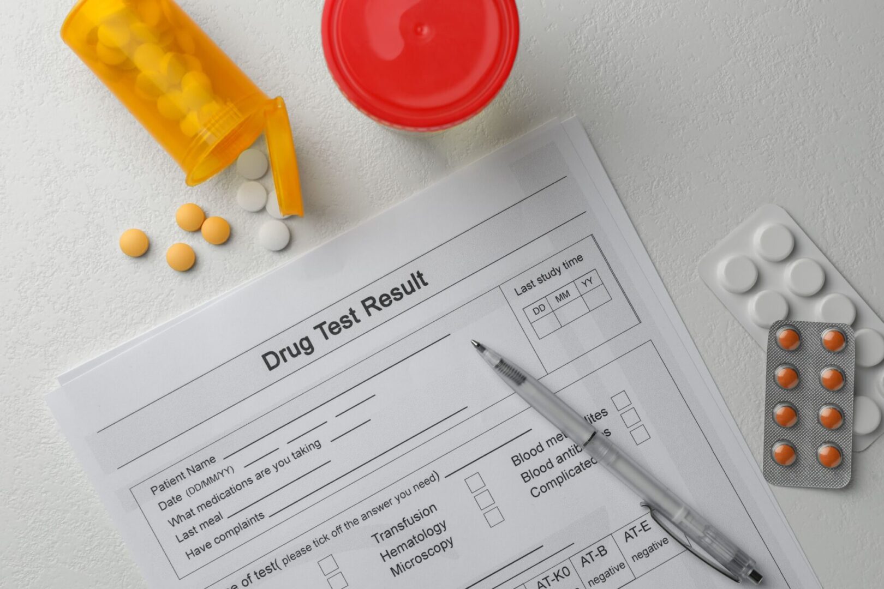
Where along the depth axis is the orange bottle cap near (283,158), counting from the camera? Tell me briefly.
Looks like 12.6 inches.
distance from camera to the transparent pen barrel near (672,507)? Tell me briefly.
Looks like 12.8 inches.
Let me check the distance from the orange bottle cap near (283,158) to the transparent pen barrel near (672,507). Tell me briefly.
Somewhere around 7.5 inches.
In three-dimensional space, how far apart are point (23,147) and point (418,148)? Tell me briefly.
Just about 5.8 inches.
Between point (392,143) and point (206,426), what's the distance? Tell me briefly.
About 4.9 inches.
How much distance separates the camera from point (23,147)? Tell me briefly.
Roughly 13.0 inches from the viewpoint.
What's the distance to point (206,426) from the camera position? Tell me briefly.
Roughly 12.9 inches from the viewpoint.
